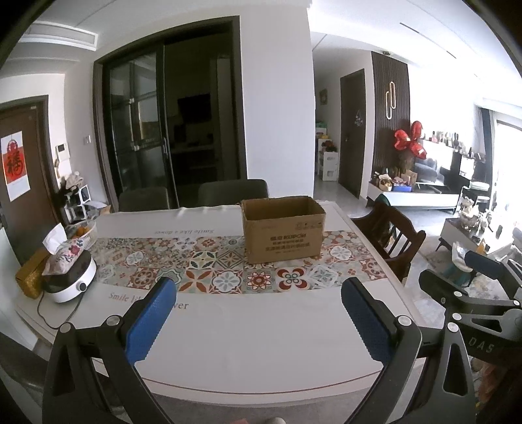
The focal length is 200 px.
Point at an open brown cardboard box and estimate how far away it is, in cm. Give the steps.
Pixel: (283, 228)
Endpoints: (243, 232), (324, 224)
Size in pixels = √((324 - 243)² + (232 - 224)²) = 81 px
Real size ≈ 22.8 cm
Distance from the camera = focal length · real size / size in pixels = 200 · 22.8 / 81 = 56.3 cm
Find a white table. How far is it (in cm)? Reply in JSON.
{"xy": [248, 329], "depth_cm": 39.1}
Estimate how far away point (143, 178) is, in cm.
178.0
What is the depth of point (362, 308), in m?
0.084
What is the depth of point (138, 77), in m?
1.277
